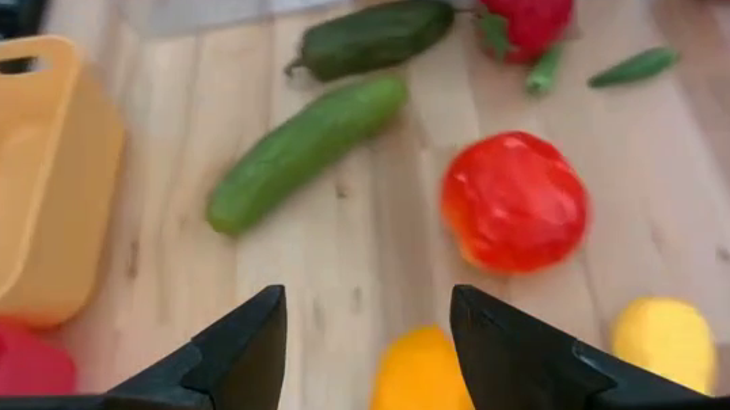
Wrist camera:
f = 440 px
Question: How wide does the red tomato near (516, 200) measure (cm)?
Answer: approximately 7.0 centimeters

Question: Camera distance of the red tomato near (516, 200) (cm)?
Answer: approximately 22.4 centimeters

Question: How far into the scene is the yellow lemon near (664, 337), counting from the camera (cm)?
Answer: approximately 21.0 centimeters

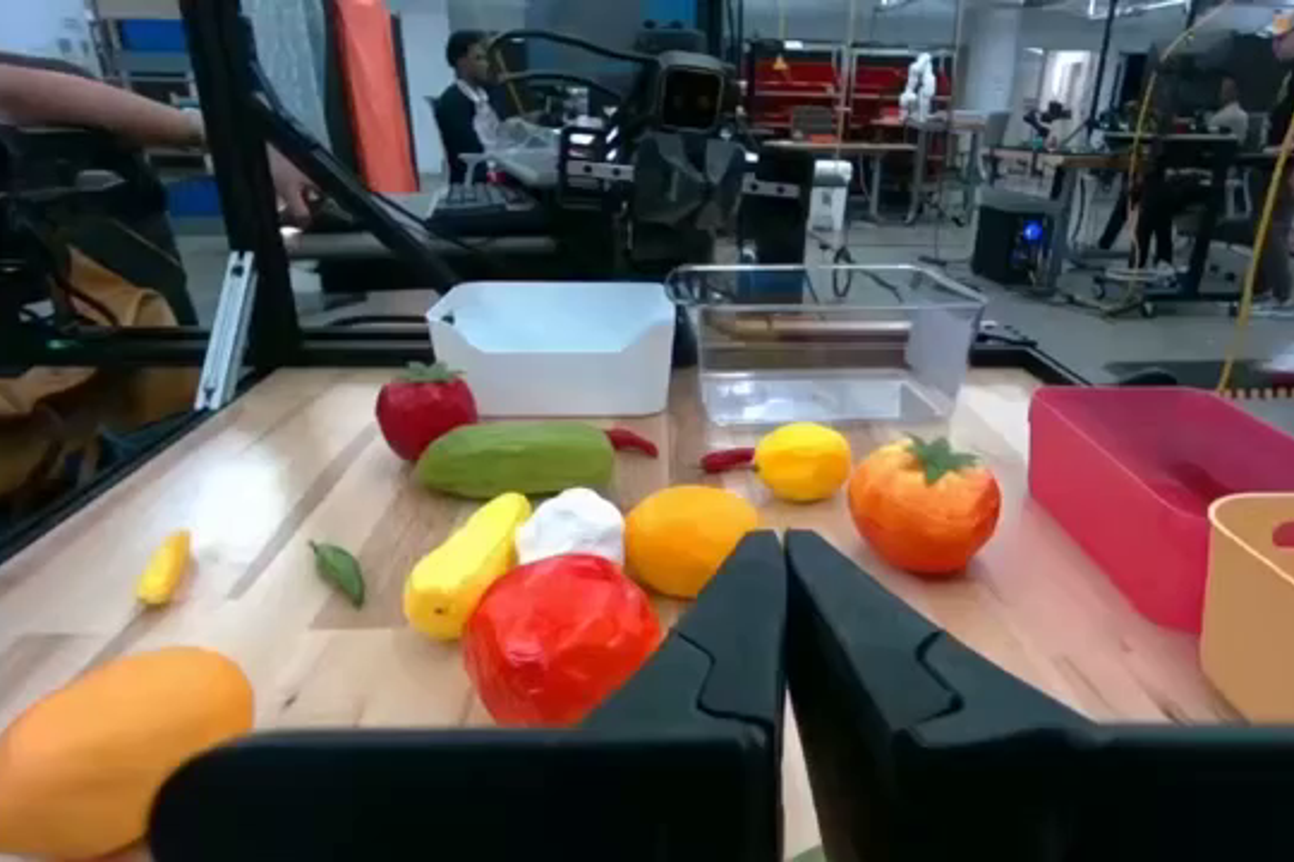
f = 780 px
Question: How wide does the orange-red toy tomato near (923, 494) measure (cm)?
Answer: approximately 7.4 centimeters

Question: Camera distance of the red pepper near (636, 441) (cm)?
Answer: approximately 56.5 centimeters

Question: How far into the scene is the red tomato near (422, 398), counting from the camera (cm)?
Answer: approximately 50.8 centimeters

